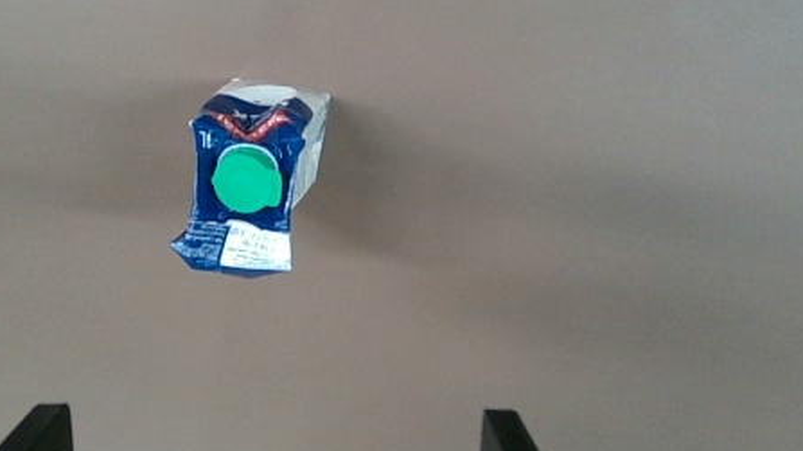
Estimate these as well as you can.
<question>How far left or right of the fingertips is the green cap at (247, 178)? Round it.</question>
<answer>Roughly 3 centimetres to the left for the green cap at (247, 178).</answer>
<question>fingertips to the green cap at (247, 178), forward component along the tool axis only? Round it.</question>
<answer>Around 17 centimetres forward.</answer>
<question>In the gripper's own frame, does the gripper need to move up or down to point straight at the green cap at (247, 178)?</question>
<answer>For pointing at the green cap at (247, 178), the required vertical shift in the end effector's frame is up.</answer>
